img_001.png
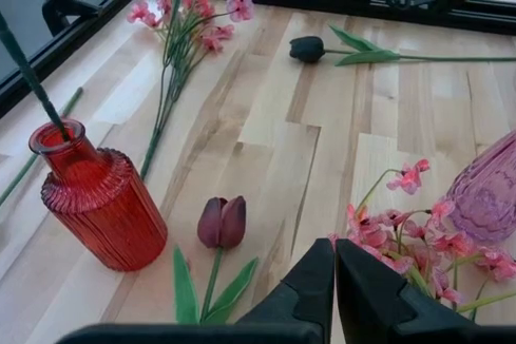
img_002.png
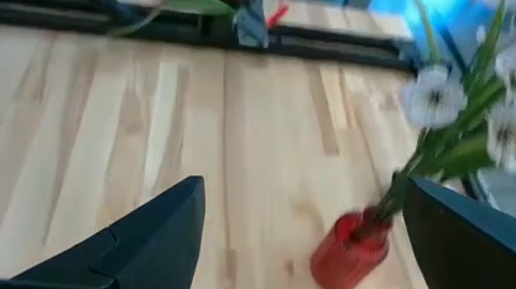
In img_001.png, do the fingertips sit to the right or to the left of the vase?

Right

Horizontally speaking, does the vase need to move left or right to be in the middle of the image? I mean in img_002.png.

Left

